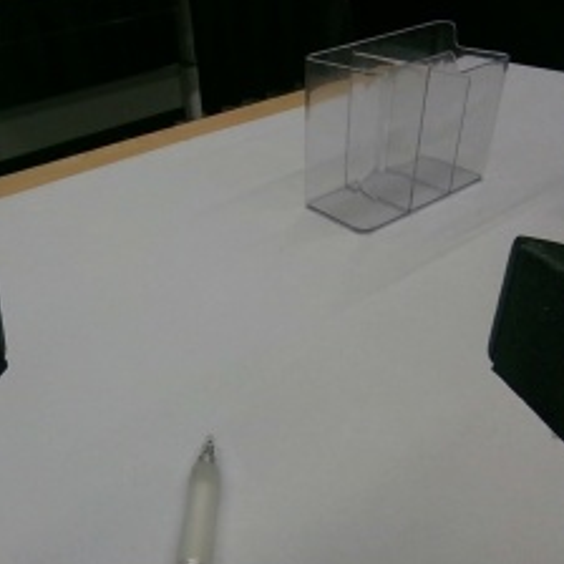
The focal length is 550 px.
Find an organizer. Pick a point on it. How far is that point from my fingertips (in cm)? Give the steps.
Where the fingertips would meet: pixel (232, 261), depth ≈ 10.8 cm
Organizer: pixel (404, 89), depth ≈ 31.5 cm
Ahead = object depth − fingertip depth = 31.5 − 10.8 = 20.7 cm
Right of the fingertips ≈ 10.8 cm
Down from the fingertips ≈ -10.8 cm
Distance = √(ahead² + right² + down²) = √(20.7² + 10.8² + (-10.8)²) = 25.7 cm
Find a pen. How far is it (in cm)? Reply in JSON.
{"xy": [202, 487], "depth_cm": 20.8}
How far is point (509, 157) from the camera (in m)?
0.429
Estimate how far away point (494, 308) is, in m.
0.283
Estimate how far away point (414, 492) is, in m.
0.202
